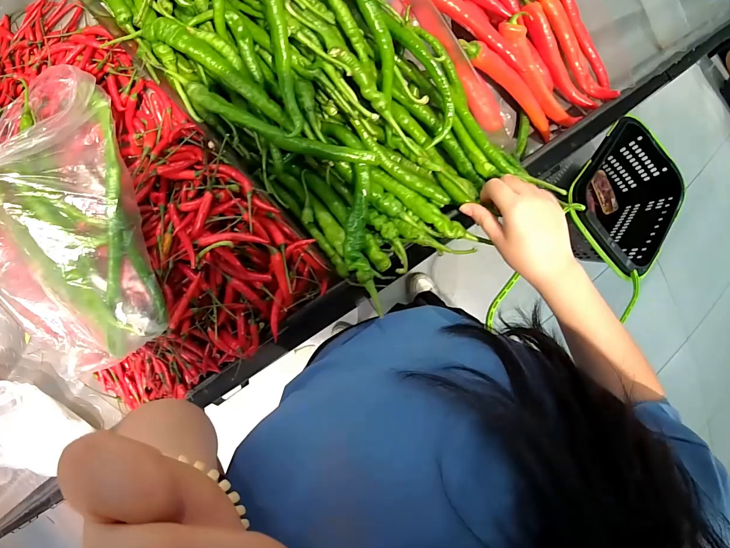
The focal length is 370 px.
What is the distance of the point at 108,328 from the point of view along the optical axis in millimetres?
310

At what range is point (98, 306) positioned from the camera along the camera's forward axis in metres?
0.29

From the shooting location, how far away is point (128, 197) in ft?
1.00

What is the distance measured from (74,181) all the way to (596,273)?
4.729ft

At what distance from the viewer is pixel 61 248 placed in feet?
0.80

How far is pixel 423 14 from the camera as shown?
366 mm

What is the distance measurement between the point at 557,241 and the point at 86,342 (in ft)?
1.66

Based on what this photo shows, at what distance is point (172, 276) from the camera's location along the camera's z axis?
38.1cm

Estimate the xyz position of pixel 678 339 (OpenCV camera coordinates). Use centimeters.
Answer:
(141.7, 26.7, 116.8)

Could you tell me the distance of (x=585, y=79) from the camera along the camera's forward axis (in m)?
0.41

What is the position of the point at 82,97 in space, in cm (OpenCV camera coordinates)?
(-26.4, -17.4, 24.0)

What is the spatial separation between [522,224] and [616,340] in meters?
0.15

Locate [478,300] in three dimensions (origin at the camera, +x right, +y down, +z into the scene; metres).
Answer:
(0.421, 0.094, 1.308)

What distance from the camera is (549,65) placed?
0.40 m

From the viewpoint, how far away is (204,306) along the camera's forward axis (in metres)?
0.39

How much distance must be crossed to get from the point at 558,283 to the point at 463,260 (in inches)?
40.15

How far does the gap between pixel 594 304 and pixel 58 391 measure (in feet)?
2.58
